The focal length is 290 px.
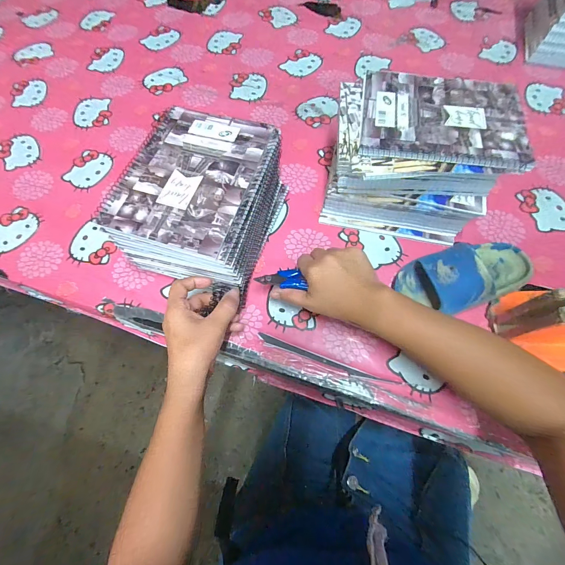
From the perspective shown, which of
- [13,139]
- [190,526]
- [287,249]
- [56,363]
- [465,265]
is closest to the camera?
[190,526]

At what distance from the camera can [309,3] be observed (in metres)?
0.68

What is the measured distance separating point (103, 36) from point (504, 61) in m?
0.85

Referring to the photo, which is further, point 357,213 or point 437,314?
point 357,213

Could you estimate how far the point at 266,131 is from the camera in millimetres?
367

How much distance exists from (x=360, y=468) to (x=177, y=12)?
1013 mm

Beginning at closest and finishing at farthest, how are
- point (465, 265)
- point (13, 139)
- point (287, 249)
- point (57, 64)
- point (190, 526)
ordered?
point (190, 526) → point (465, 265) → point (287, 249) → point (13, 139) → point (57, 64)

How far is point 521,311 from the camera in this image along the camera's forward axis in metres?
0.33

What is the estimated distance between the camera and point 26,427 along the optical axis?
1.19 meters

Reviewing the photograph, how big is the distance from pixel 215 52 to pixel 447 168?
55.9 centimetres

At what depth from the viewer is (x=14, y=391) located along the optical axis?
122.7 centimetres

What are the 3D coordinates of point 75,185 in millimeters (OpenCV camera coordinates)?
(-351, -165, 497)

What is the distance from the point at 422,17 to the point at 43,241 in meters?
0.89

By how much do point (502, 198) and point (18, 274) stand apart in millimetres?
751

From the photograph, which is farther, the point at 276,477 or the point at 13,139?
the point at 13,139

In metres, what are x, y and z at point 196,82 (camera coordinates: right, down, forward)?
(-0.172, -0.403, 0.589)

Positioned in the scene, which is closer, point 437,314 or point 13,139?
point 437,314

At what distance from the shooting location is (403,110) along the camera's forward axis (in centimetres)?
37.5

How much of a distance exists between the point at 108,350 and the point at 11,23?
105.2 cm

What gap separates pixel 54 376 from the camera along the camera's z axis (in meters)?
1.24

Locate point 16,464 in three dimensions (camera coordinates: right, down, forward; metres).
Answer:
(-1.029, 0.704, 1.134)

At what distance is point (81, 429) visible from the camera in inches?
45.90

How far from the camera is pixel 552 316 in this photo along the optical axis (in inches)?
11.32
